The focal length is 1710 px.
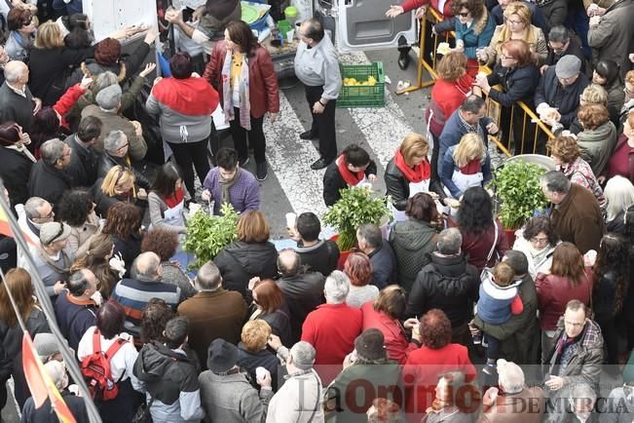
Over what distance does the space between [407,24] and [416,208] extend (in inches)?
272

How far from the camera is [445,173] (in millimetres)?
15975

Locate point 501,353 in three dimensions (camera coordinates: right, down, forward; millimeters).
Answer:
(1482, 1141, 13761)

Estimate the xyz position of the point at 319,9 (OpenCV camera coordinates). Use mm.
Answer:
(35, -2451, 20726)

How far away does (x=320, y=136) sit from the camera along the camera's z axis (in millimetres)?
19017

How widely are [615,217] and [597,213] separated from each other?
0.64 feet

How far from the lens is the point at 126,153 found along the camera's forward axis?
51.6 ft

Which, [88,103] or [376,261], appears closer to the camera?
[376,261]

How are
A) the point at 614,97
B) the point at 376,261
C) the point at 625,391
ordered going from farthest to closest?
the point at 614,97
the point at 376,261
the point at 625,391

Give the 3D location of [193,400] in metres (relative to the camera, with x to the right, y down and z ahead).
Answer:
(-0.83, 1.27, 11.53)

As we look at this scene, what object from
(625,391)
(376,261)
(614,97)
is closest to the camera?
(625,391)

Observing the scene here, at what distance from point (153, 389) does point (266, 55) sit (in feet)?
21.7

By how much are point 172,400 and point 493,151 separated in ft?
27.3

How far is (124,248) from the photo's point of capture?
1385cm

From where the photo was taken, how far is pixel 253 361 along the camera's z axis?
12.0m

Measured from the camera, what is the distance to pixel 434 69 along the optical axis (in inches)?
813

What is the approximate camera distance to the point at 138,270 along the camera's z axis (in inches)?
505

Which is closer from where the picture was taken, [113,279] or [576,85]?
[113,279]

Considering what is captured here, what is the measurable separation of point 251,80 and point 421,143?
317 cm

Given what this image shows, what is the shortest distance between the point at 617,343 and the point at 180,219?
401 cm

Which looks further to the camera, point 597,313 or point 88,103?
point 88,103

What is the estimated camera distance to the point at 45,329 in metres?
12.4

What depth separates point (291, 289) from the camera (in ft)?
43.1
